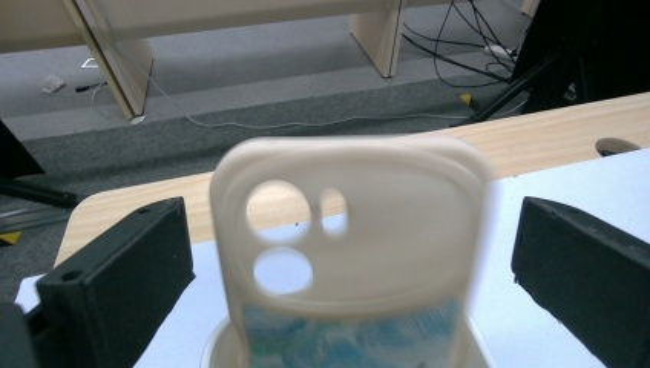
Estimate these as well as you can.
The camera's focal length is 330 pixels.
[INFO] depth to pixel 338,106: 1.506 m.
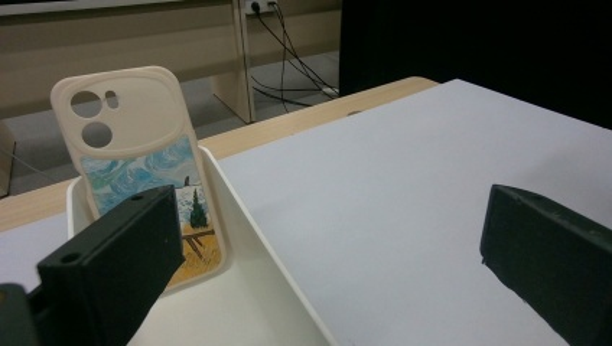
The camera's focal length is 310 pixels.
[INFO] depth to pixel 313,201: 0.342 m.
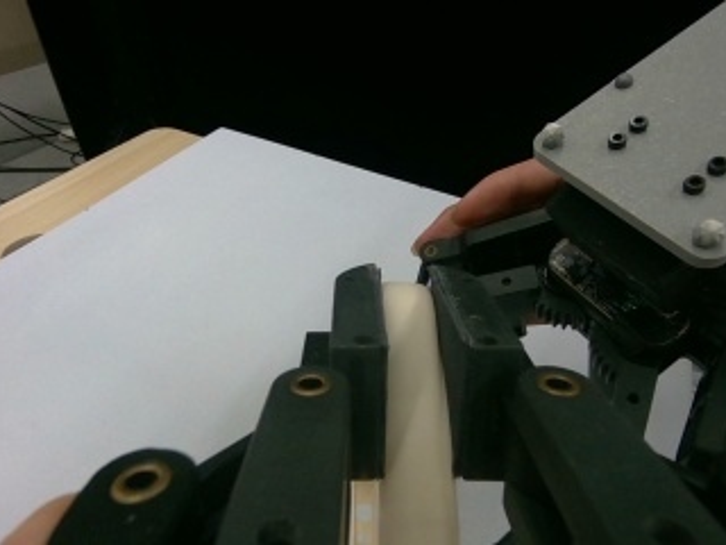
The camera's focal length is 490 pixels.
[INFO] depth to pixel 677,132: 0.128 m.
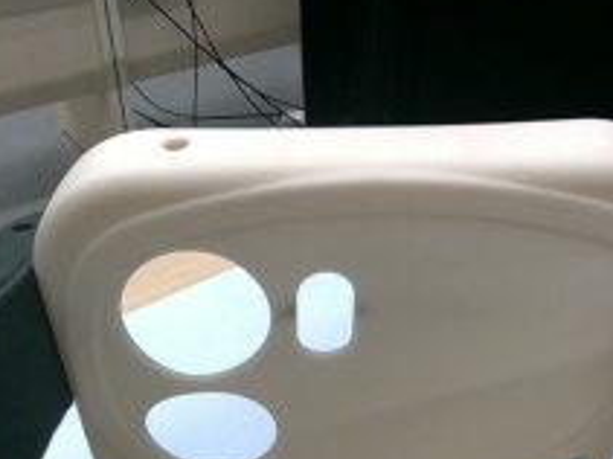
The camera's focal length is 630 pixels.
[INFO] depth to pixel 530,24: 1.110 m.
